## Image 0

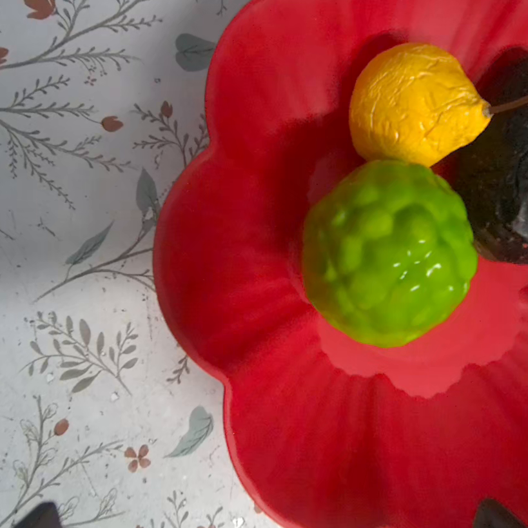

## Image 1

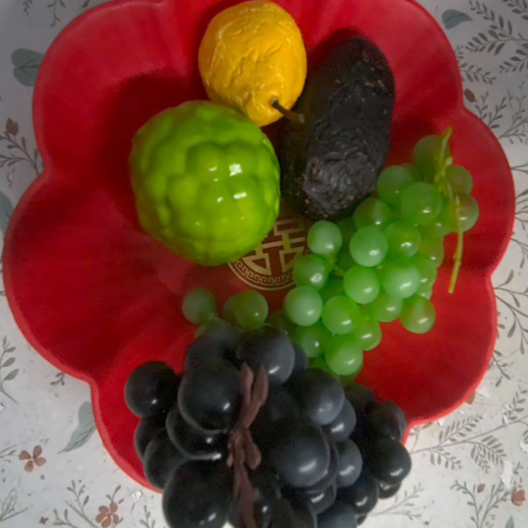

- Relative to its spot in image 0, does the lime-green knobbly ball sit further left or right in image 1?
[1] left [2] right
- [1] left
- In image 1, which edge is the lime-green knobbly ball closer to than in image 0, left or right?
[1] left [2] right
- [1] left
